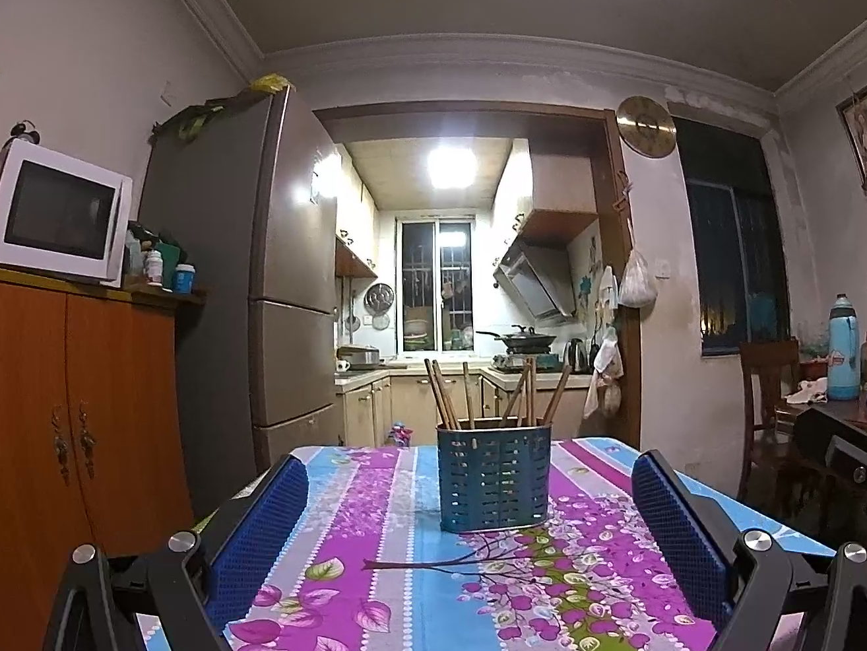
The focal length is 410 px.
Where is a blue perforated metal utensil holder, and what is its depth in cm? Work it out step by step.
Position in the image: (493, 471)
Edges: (438, 477), (548, 473)
Apparent size = √((548 − 438)² + (477 − 473)²) = 110 px
Real size ≈ 14.2 cm
Distance from the camera = focal length × real size / apparent size = 410 × 14.2 / 110 = 52.9 cm
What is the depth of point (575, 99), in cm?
175.9
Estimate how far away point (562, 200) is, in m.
2.02
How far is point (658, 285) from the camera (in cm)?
172.9
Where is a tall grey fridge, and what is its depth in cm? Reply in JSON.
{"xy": [236, 191], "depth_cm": 102.3}
